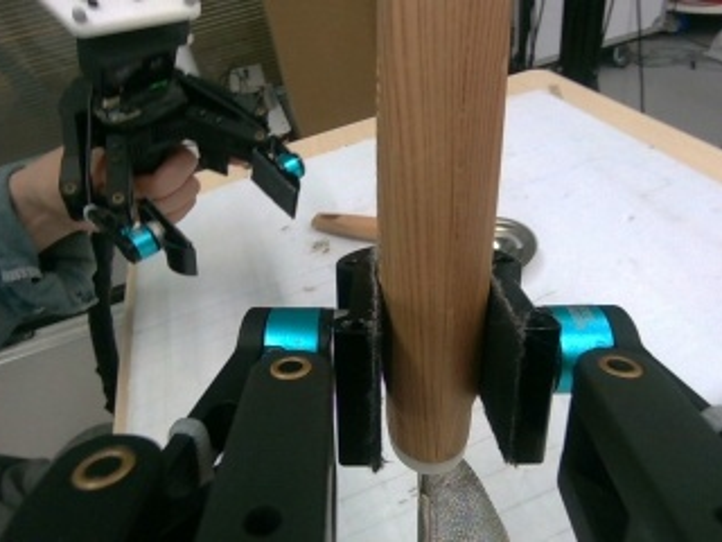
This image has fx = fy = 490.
### distance from camera to the short wooden stub at x=348, y=226? I need it in m.
Roughly 0.43 m

### Answer this for the image: the small shiny metal dish at x=515, y=238 closer to the camera than the wooden handle at x=441, y=170? Return a boolean.
False

### Depth comparison between point x=84, y=111 and point x=344, y=154: which is farther?
Point x=344, y=154

### What's the depth to point x=267, y=405? I need it in m.
Roughly 0.06 m

### Quick one: depth of point x=256, y=213? I need it in m.
Roughly 0.51 m

